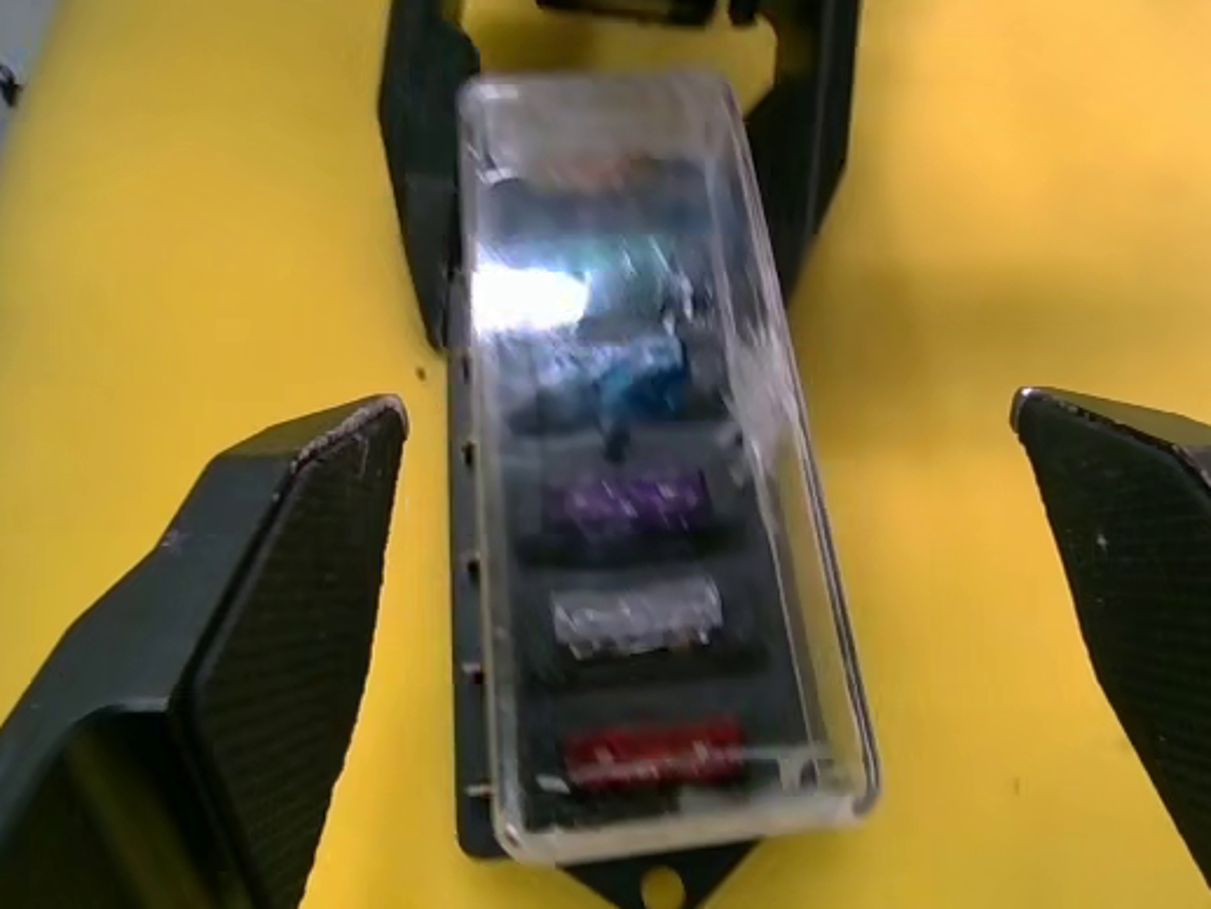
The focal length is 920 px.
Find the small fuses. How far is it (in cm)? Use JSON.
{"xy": [635, 622], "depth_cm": 11.6}
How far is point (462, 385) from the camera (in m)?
0.154
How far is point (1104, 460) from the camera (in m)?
0.086
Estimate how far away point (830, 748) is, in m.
0.111
